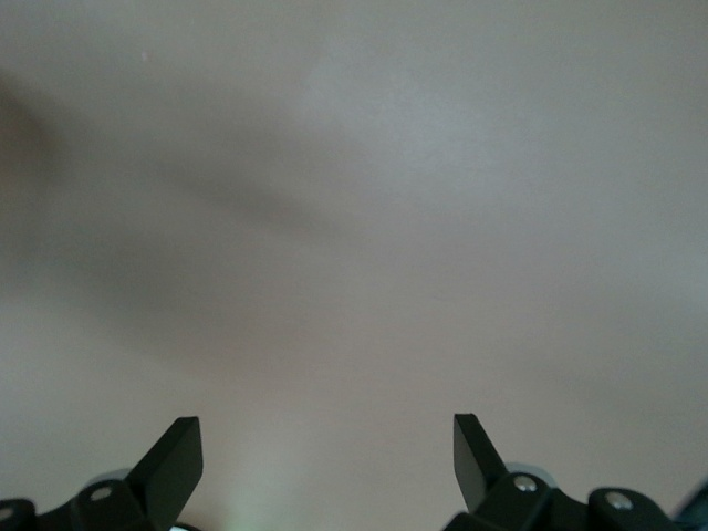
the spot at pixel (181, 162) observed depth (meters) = 0.47
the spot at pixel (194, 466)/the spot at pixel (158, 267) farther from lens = spot at pixel (158, 267)
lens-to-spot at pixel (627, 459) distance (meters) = 0.62
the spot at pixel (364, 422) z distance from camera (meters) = 0.58
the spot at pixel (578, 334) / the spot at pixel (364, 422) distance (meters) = 0.30
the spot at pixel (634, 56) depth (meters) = 0.45
